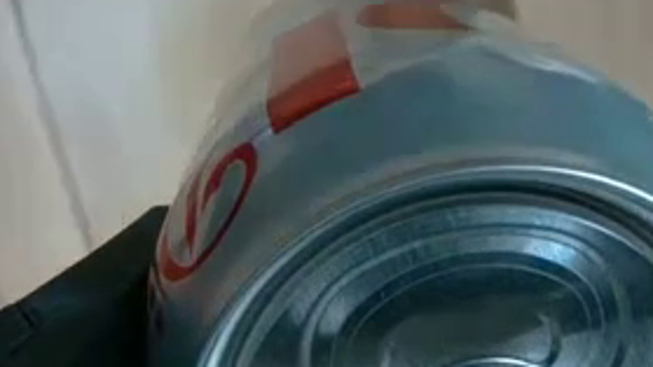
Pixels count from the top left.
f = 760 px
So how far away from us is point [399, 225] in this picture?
2.6 in.

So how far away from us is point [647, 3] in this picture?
9.4 in.

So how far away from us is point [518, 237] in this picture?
2.6 in.

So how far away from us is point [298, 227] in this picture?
2.6 in.

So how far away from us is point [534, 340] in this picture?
2.8 in.

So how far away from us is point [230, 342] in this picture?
2.7 in.

